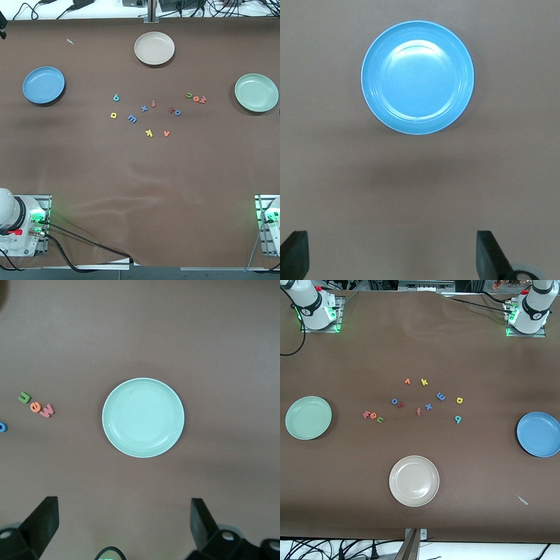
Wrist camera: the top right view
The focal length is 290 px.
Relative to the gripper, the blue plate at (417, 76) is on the right.
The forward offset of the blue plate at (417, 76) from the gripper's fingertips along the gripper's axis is 36.4 cm.
